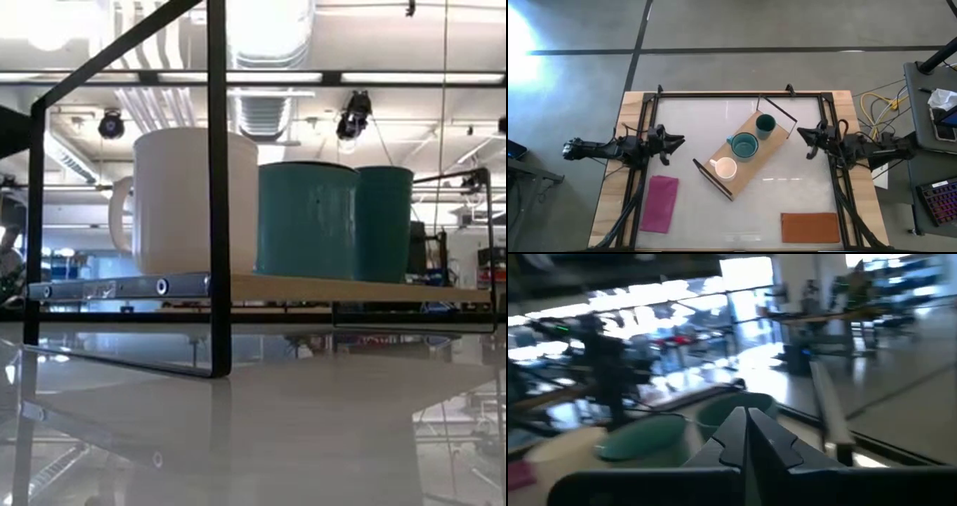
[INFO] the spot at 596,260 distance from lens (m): 3.67
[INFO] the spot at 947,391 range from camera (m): 2.05
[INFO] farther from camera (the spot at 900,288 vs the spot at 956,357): spot at 900,288
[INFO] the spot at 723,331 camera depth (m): 4.22
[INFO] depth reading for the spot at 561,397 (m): 1.47
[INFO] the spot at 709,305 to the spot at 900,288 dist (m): 3.07
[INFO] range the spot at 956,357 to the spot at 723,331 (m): 3.16
